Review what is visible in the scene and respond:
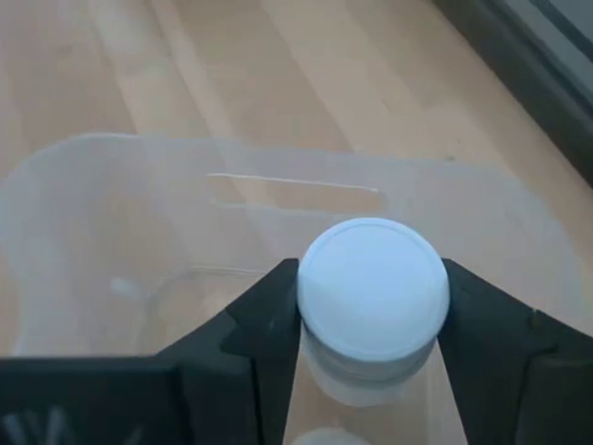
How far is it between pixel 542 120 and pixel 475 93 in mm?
38

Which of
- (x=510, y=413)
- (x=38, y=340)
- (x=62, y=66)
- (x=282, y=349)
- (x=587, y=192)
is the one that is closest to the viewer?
(x=510, y=413)

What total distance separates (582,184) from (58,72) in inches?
10.99

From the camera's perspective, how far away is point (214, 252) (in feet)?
0.585

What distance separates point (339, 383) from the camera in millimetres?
104

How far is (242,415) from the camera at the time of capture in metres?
0.062

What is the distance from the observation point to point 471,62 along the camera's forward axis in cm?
22.5

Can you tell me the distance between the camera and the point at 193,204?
18.8 centimetres

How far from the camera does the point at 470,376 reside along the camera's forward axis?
0.260 ft

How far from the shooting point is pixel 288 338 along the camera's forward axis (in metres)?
0.091

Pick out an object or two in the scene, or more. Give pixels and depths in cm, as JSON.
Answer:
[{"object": "basket", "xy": [115, 198], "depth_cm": 18.9}, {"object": "pill bottle", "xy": [373, 293], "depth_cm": 9.5}]

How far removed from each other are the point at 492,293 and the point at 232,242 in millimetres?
120

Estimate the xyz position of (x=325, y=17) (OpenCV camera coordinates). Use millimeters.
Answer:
(18, -122, 238)

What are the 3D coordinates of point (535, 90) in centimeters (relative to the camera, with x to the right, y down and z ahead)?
(12.7, -7.0, 20.3)

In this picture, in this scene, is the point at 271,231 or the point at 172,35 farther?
the point at 172,35

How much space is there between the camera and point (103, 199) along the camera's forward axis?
189 millimetres

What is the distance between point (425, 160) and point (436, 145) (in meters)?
0.011

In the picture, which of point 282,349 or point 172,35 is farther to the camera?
point 172,35
